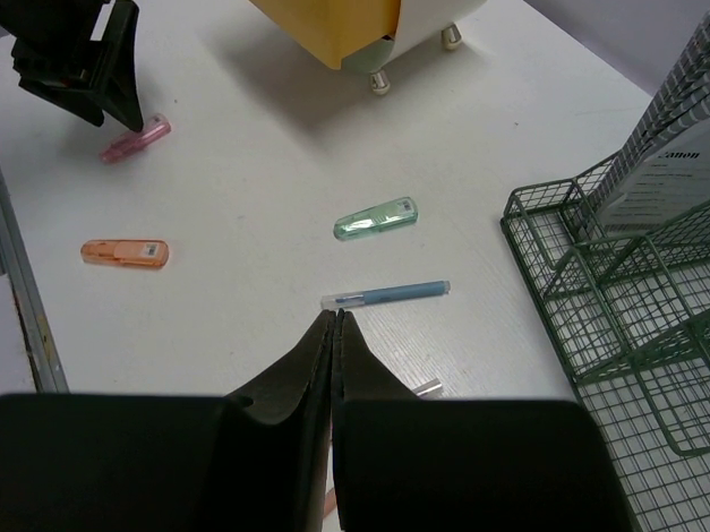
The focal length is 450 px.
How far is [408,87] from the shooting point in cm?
54.6

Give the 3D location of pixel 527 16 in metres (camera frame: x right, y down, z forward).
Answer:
(0.236, -0.342, 0.606)

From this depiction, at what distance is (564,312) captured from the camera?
1.316 ft

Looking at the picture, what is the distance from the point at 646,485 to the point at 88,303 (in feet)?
1.647

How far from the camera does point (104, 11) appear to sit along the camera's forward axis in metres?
0.594

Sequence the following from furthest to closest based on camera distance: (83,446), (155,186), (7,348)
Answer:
(155,186) > (7,348) > (83,446)

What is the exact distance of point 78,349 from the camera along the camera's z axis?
1.303 feet

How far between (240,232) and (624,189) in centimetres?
35.1

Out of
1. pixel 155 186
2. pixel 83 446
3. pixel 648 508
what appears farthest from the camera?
pixel 155 186

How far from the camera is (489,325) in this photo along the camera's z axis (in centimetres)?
39.9

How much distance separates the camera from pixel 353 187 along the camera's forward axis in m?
0.476

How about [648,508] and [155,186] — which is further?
[155,186]

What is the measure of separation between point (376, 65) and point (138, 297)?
0.343 m

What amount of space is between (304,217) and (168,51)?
334mm

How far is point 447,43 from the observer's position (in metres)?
0.569

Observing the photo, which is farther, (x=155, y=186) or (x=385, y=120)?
(x=385, y=120)

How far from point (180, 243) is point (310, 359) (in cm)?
38.8

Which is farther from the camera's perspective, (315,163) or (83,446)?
(315,163)

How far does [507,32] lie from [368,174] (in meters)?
0.305

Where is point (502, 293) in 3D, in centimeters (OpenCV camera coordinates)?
(13.8, 2.6, 41.4)

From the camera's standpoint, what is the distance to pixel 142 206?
470 mm

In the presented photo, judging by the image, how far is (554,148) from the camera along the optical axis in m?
0.496

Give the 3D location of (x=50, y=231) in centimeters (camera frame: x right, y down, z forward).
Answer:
(-31.7, -3.6, 45.8)
